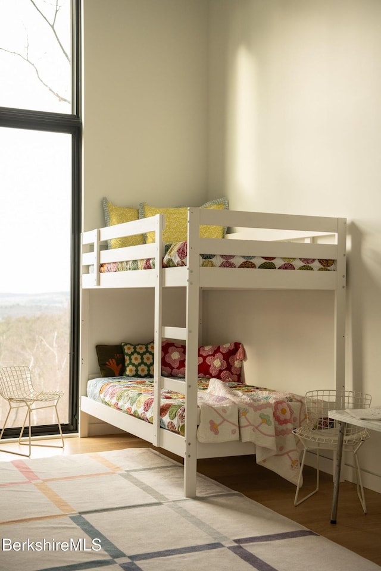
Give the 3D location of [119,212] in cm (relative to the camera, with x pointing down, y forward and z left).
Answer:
(-52, 470, 50)

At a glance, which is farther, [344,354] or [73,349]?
[73,349]

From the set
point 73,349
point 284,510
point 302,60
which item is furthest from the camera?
point 73,349

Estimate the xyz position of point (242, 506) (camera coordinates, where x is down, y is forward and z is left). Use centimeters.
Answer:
(101, 303, -24)

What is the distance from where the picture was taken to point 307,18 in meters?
3.86

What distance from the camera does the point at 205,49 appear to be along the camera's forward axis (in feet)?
16.7

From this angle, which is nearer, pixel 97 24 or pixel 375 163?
pixel 375 163

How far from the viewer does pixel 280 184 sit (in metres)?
4.16

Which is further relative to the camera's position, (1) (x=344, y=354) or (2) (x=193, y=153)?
(2) (x=193, y=153)

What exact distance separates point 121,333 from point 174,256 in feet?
5.54

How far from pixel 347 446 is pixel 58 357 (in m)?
2.18

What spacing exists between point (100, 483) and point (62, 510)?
0.44m

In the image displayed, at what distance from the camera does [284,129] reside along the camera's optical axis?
4102 millimetres

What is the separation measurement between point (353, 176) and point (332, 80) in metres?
0.58

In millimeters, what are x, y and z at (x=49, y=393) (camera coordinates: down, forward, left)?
(703, 4312, 920)

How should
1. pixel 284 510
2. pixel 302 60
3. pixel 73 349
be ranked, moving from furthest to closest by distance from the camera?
pixel 73 349 → pixel 302 60 → pixel 284 510

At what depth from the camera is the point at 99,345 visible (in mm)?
4727

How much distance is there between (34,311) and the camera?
4605mm

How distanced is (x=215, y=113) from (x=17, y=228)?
5.57 feet

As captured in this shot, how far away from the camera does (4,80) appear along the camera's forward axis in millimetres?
4582

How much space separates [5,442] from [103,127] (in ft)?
7.51

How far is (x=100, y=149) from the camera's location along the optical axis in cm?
475

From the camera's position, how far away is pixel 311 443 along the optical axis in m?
3.46
